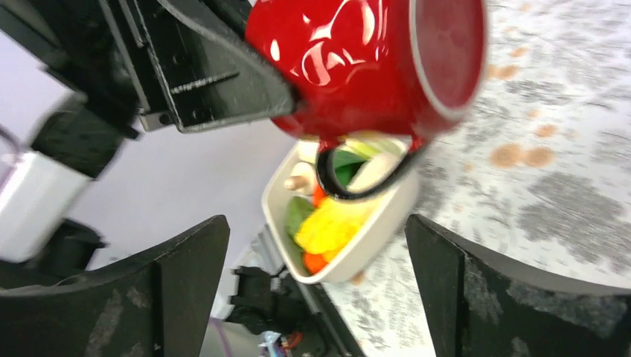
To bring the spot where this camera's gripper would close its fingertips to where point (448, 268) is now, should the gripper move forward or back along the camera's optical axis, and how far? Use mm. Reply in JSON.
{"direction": "back", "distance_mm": 47}

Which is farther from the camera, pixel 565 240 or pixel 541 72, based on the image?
pixel 541 72

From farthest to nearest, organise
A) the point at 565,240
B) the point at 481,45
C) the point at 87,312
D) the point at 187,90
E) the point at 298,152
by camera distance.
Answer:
the point at 298,152, the point at 565,240, the point at 187,90, the point at 481,45, the point at 87,312

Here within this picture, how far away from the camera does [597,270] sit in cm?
30.7

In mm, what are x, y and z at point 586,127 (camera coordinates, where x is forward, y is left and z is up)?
(378, -319, 65)

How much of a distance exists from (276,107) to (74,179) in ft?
0.83

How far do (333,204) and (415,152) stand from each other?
0.37 m

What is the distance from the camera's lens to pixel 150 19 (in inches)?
6.41

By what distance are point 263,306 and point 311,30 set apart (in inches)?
17.55

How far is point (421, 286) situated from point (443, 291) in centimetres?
2.5

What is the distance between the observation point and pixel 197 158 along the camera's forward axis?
2.379ft

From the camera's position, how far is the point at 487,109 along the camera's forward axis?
49.8 centimetres

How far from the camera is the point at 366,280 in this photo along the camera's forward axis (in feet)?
1.67

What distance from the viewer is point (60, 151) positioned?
267 millimetres

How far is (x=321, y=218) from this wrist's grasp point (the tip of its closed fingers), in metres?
0.37

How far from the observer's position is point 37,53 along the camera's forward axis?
22.4 centimetres

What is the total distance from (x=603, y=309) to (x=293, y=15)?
0.13 meters

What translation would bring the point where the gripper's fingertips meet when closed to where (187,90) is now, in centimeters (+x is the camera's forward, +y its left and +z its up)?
(2.5, 7.1, 6.8)

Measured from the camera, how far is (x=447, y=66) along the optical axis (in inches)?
5.18

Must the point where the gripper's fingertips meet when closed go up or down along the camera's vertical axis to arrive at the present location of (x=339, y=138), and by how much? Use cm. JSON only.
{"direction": "up", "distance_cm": 4.0}

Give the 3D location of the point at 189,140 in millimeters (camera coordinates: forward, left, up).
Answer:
(705, 284, 92)

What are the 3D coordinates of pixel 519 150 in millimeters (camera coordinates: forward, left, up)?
(426, -268, 42)

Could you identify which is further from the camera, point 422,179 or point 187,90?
point 422,179

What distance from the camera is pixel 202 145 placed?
71.9 centimetres

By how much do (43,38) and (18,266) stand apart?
0.28 m

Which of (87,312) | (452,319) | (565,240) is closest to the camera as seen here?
(87,312)

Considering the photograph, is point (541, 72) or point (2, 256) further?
point (541, 72)
